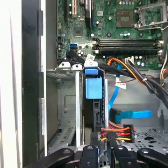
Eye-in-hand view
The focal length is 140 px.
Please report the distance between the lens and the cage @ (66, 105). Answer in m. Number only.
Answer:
0.330
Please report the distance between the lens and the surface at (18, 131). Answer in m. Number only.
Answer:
0.339
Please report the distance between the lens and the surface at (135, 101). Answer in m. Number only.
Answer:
0.325
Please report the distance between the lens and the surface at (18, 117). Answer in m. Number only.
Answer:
0.340
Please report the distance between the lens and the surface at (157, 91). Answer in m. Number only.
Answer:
0.243
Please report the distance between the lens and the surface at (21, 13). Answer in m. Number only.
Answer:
0.166
